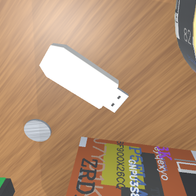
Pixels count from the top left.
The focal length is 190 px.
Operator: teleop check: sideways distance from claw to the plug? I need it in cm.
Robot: 1.7 cm left
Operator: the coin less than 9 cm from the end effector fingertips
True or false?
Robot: true
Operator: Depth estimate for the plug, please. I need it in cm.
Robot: 10.4 cm
